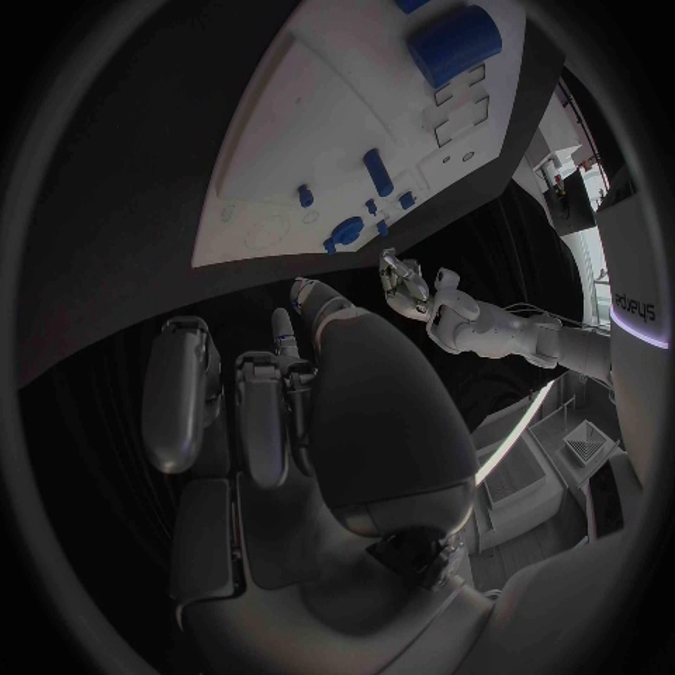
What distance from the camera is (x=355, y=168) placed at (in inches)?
6.33

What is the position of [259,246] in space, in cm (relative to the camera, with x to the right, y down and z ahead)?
(-10.4, -10.1, 24.1)

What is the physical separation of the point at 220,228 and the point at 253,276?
16.5 centimetres

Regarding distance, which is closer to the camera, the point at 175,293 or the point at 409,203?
the point at 175,293

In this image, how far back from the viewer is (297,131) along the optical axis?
9.9 centimetres

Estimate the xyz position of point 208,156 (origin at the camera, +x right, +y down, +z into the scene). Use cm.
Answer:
(-9.3, -10.7, 9.7)

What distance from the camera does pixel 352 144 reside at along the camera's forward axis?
0.425 feet

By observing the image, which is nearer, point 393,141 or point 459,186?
point 393,141

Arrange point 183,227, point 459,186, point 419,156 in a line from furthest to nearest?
point 459,186
point 419,156
point 183,227

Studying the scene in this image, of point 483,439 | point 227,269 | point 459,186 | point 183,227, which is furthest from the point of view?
point 483,439

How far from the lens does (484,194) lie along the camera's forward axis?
0.423 m

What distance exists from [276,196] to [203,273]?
15.4 centimetres

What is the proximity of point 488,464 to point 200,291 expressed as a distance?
1990mm

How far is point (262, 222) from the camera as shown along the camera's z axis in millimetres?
197

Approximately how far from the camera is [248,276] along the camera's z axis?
0.313 metres

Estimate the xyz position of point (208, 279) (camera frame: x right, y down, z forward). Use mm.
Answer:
(-190, -70, 244)

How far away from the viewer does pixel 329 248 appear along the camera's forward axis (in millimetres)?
331

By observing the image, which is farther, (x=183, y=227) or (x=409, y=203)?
(x=409, y=203)

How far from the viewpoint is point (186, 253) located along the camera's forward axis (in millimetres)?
169

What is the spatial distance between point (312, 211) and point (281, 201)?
0.075 m

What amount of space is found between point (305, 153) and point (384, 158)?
0.092 meters

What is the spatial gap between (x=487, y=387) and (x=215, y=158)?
1444 millimetres

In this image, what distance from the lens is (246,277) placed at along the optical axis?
31.3 cm
